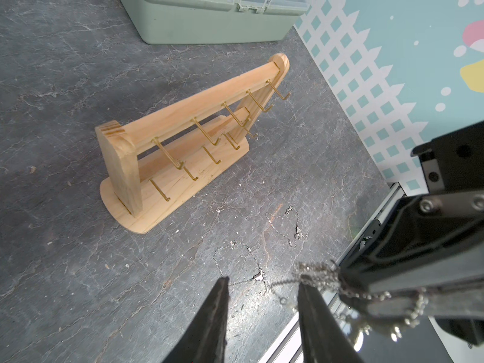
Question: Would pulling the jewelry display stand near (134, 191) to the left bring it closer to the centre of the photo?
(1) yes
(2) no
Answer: (2)

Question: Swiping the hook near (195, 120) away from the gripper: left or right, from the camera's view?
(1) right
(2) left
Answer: (2)

